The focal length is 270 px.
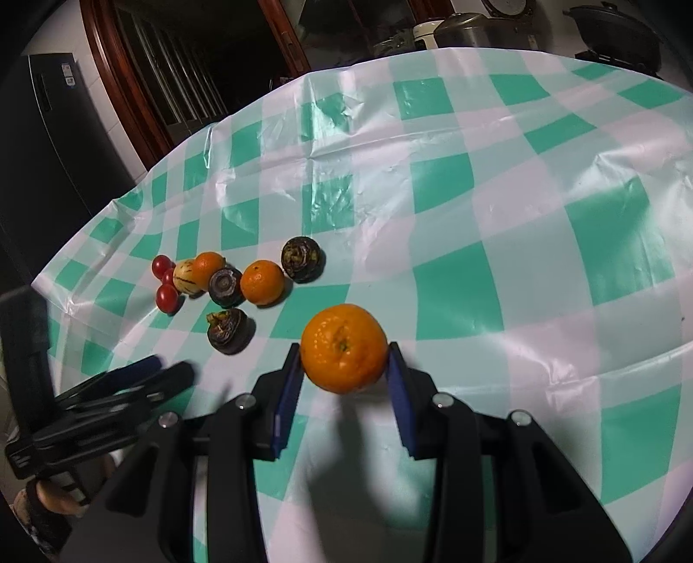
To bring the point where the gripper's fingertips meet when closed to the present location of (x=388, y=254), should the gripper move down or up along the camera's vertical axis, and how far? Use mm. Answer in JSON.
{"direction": "up", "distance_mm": 62}

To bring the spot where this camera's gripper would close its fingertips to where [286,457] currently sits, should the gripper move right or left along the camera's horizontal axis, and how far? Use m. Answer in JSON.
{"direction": "left", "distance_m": 0.035}

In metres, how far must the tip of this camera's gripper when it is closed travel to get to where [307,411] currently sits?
0.048

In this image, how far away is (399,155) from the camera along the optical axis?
0.741 feet

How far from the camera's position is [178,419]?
0.065m

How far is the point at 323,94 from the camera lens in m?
0.249

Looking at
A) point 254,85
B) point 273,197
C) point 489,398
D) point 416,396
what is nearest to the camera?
point 416,396

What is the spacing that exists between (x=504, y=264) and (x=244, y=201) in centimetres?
27.7

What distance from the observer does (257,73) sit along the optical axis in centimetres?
165.8

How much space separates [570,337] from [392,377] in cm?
10.0

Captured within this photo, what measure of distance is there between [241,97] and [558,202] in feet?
8.968

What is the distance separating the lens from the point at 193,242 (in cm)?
32.5

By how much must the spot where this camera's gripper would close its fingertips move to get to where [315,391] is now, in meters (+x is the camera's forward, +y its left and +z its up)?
(0.025, 0.020, -0.028)

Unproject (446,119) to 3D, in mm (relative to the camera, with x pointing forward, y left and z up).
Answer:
(210, -97, 162)

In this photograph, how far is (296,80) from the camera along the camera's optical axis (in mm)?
259

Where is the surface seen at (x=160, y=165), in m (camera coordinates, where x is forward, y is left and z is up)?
(0.367, 0.344, 0.224)

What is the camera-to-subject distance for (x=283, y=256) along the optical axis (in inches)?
9.21

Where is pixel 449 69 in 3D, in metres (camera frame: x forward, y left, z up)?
(0.204, -0.114, 0.239)

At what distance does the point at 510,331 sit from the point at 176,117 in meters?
1.826

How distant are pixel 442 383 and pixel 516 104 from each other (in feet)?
0.863

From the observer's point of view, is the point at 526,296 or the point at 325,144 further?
the point at 325,144

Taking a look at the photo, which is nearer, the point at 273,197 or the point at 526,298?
the point at 526,298

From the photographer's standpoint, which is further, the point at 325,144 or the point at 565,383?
the point at 325,144

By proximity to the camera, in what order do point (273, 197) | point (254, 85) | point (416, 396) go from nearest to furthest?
point (416, 396) → point (273, 197) → point (254, 85)

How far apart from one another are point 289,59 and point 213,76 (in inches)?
72.65

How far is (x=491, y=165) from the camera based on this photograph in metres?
0.175

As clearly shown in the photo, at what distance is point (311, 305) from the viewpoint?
0.698 ft
